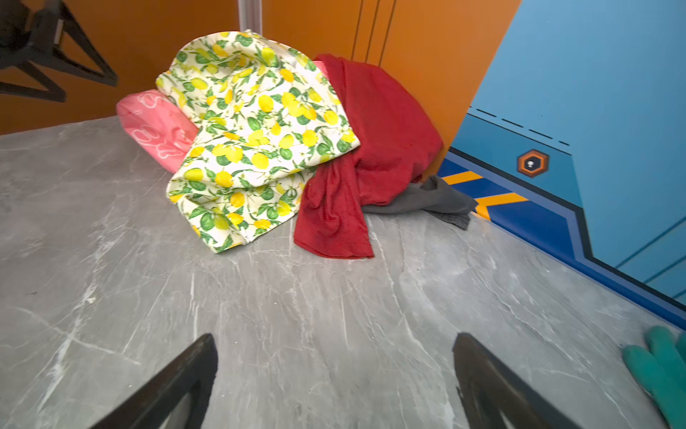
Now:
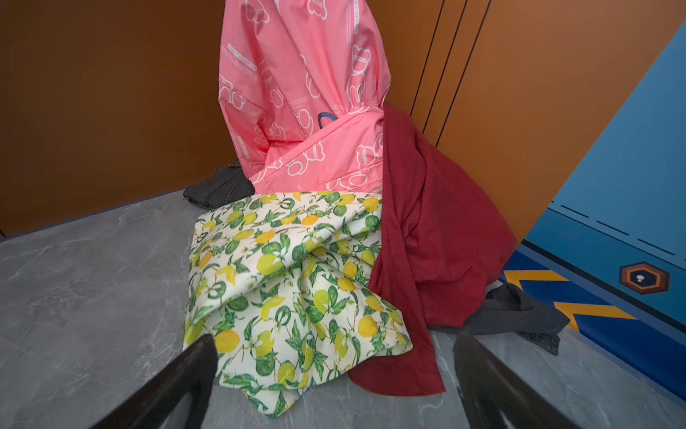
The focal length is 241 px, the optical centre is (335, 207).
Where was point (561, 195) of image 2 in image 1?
[476, 98]
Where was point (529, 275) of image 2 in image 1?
[456, 178]
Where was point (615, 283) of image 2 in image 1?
[514, 172]
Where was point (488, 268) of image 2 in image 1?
[415, 159]
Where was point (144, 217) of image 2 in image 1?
[87, 133]
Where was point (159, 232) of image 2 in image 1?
[105, 145]
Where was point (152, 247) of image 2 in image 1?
[98, 156]
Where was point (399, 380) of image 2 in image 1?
[334, 242]
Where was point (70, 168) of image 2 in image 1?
out of view
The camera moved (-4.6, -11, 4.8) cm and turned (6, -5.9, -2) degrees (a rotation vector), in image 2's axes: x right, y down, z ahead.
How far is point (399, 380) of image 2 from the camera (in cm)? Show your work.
Same point in image 1: (334, 242)
Lens distortion: small, but non-square pixels can throw off triangulation
Estimated depth ≈ 28.9 cm
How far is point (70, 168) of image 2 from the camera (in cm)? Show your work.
Same point in image 1: out of view, so can't triangulate
Estimated depth ≈ 45.5 cm
